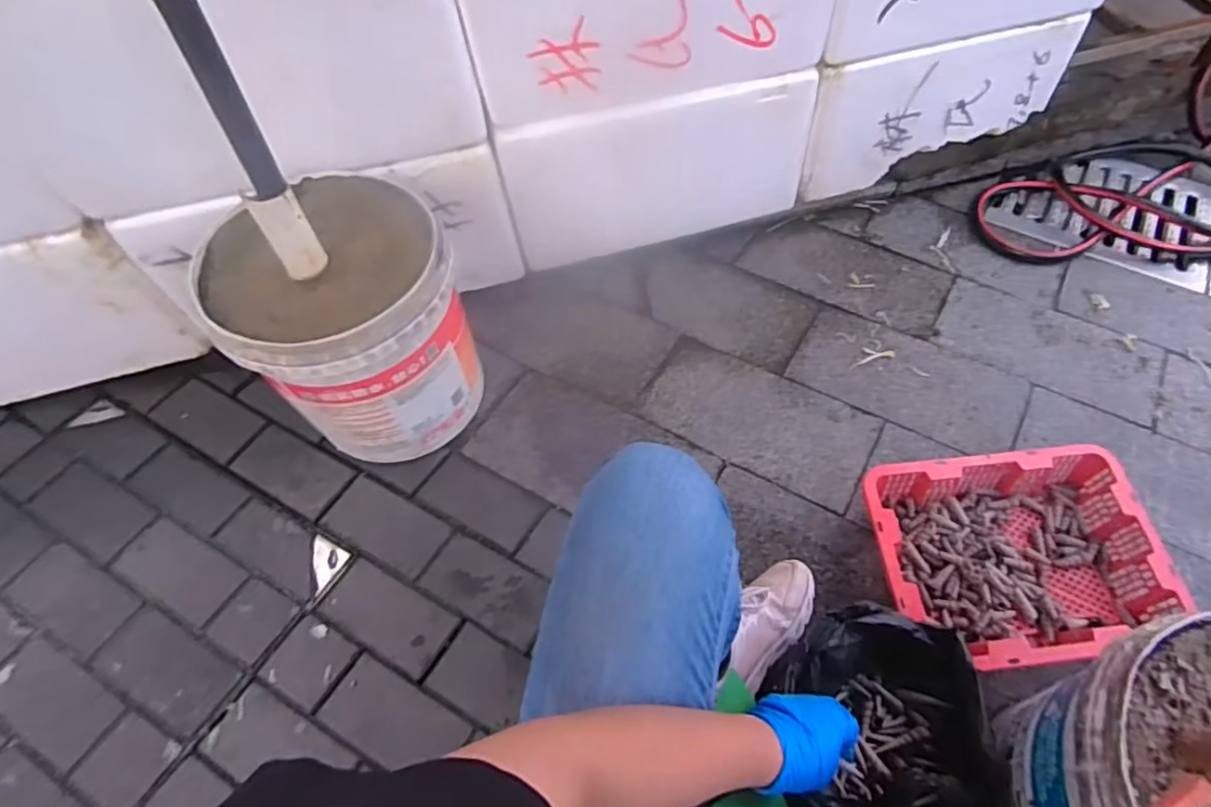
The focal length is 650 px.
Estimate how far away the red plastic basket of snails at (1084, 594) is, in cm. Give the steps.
Edge pixels: (883, 578), (1182, 580)
Actual size ≈ 41.7 cm
Apparent size = sqrt((1182 - 883)^2 + (580 - 578)^2) = 299 px
Distance = focal length * actual size / apparent size = 650 * 41.7 / 299 = 90.7 cm
